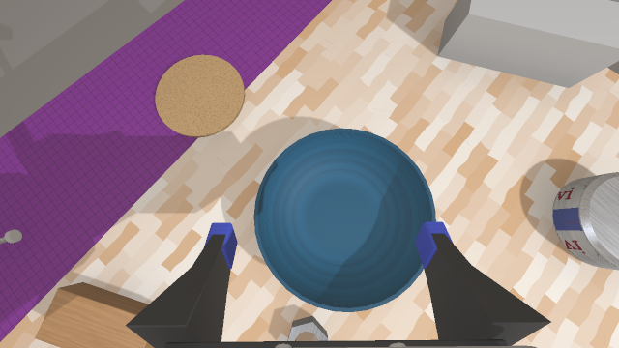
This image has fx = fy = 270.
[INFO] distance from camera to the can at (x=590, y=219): 8.8 inches
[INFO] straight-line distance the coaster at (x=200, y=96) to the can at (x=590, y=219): 14.9 inches
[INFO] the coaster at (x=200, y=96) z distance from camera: 11.1 inches
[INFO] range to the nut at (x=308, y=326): 8.9 inches
